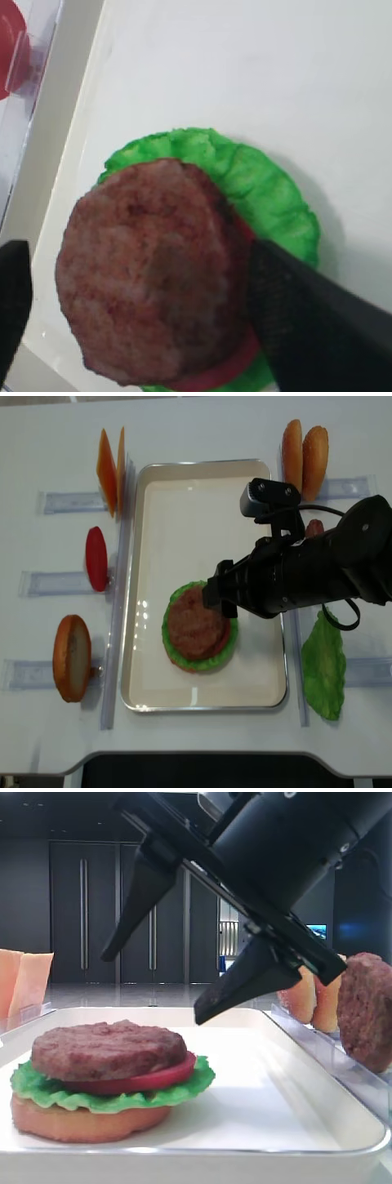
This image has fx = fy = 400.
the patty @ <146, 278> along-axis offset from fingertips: 0.03 m
